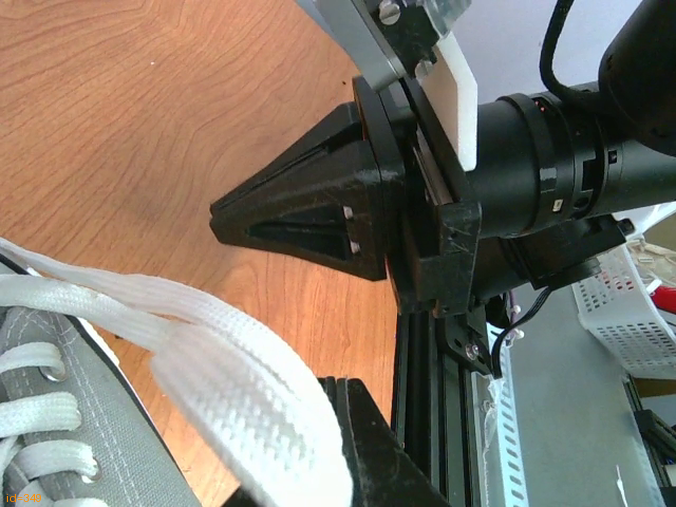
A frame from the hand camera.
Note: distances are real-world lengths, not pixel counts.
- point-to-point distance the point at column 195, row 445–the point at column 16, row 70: 20.9 centimeters
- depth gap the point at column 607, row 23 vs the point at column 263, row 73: 12.7 centimeters
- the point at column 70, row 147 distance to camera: 21.3 centimeters
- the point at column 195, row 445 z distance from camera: 18.9 centimeters
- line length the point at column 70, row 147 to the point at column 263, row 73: 20.3 centimeters
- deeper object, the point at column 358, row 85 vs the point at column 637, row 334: the point at column 637, row 334
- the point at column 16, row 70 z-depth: 21.1 centimeters
